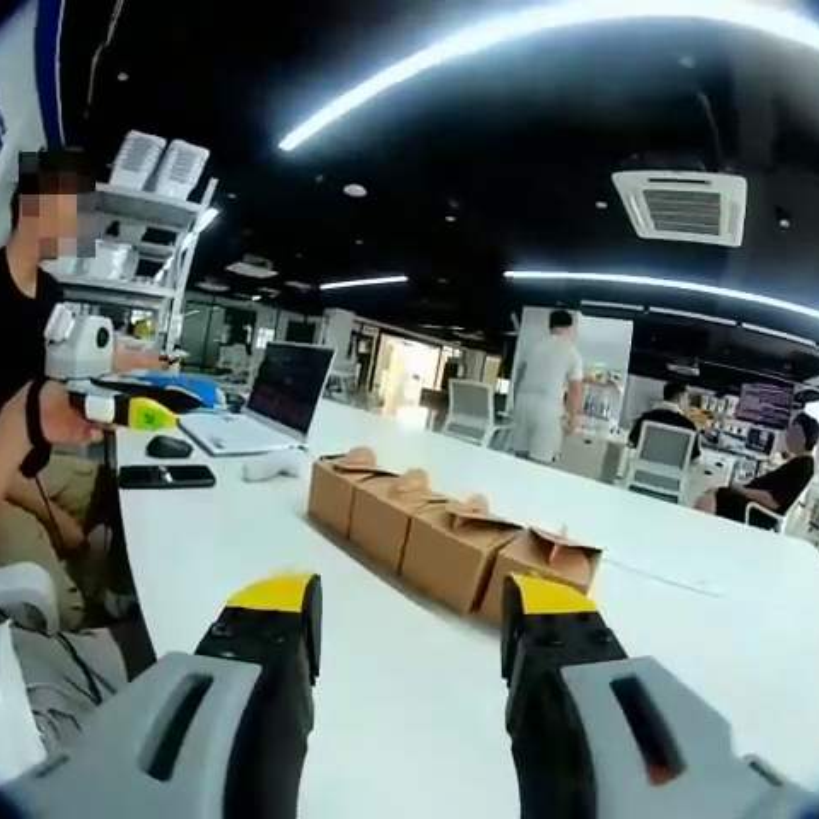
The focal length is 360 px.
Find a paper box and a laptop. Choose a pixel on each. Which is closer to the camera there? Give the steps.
Paper box: at (388, 499), depth ≈ 41.8 cm
Laptop: at (273, 422), depth ≈ 92.8 cm
Compare the depths: 41.8 < 92.8
Answer: paper box
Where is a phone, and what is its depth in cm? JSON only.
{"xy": [186, 476], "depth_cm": 50.0}
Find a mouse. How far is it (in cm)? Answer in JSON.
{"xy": [162, 444], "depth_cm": 57.5}
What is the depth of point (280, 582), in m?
0.09
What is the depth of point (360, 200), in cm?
324.9
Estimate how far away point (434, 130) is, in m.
1.97
